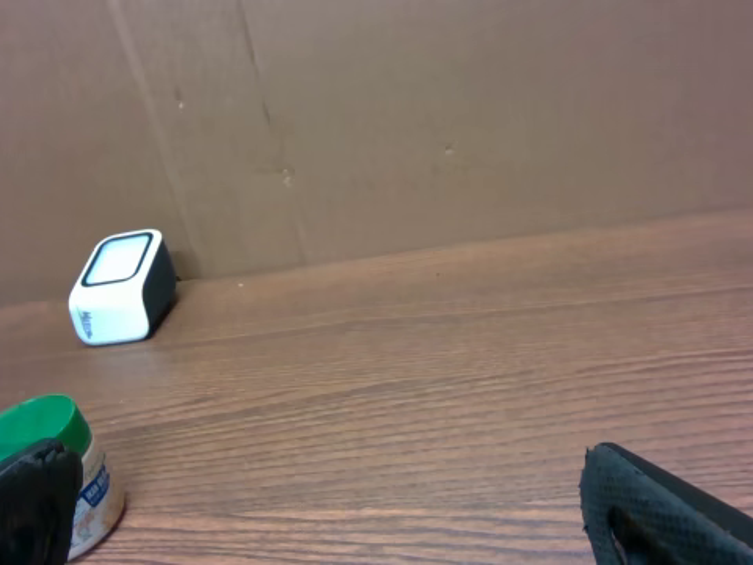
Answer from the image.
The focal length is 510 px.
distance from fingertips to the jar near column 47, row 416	28.6 centimeters
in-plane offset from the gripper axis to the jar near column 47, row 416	left by 18.2 centimeters / down by 13.4 centimeters
